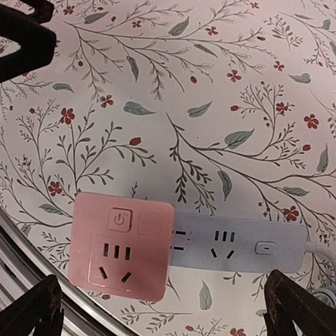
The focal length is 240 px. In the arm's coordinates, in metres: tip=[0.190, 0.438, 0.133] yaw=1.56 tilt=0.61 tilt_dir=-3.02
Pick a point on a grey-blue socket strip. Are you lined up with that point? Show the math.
Grey-blue socket strip: at (235, 245)
Where the gripper would land if lowered straight down: (167, 272)
Gap right in the picture ≈ 0.050 m
Gap up in the picture ≈ 0.004 m
Picture right, in the arm's axes = (cos(yaw), sin(yaw)) = (cos(1.56), sin(1.56)) = (0.011, 1.000)
Picture up, in the arm's axes = (-sin(yaw), cos(yaw)) = (-1.000, 0.011)
Move = gap right × picture right + gap up × picture up = 0.050 × (0.011, 1.000) + 0.004 × (-1.000, 0.011) = (-0.003, 0.050) m
Target = tip + move = (0.190, 0.438) + (-0.003, 0.050) = (0.187, 0.488) m
Distance to move = √((-0.003)² + 0.050²) = 0.050 m
Lined up (within 0.02 m)? 0.050 ≥ 0.02, so no
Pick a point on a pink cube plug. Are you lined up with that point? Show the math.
Pink cube plug: at (120, 245)
Where the gripper would land if lowered straight down: (167, 272)
Gap right in the picture ≈ -0.025 m
Gap up in the picture ≈ 0.015 m
Picture right, in the arm's axes = (cos(yaw), sin(yaw)) = (cos(1.56), sin(1.56)) = (0.011, 1.000)
Picture up, in the arm's axes = (-sin(yaw), cos(yaw)) = (-1.000, 0.011)
Move = gap right × picture right + gap up × picture up = -0.025 × (0.011, 1.000) + 0.015 × (-1.000, 0.011) = (-0.015, -0.025) m
Target = tip + move = (0.190, 0.438) + (-0.015, -0.025) = (0.175, 0.413) m
Distance to move = √((-0.015)² + (-0.025)²) = 0.029 m
Lined up (within 0.02 m)? 0.029 ≥ 0.02, so no
